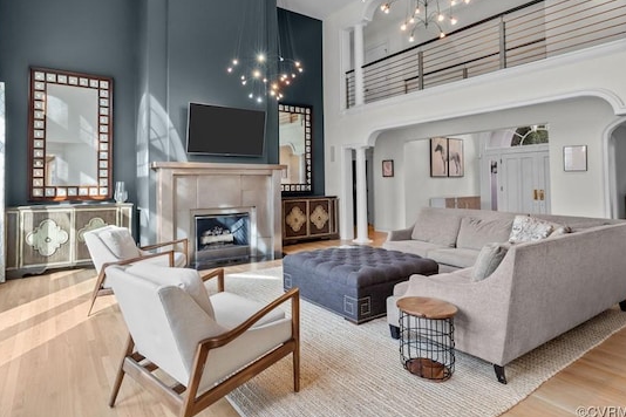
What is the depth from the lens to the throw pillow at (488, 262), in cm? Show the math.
Opposite edges: (499, 242), (474, 281)
Actual span across the view ≈ 31.7 cm
Span in the image = √((499 − 474)² + (281 − 242)²) = 46 px
Focal length ≈ 380 px
Distance from the camera = focal length × actual span / span in the image = 380 × 31.7 / 46 = 261.9 cm
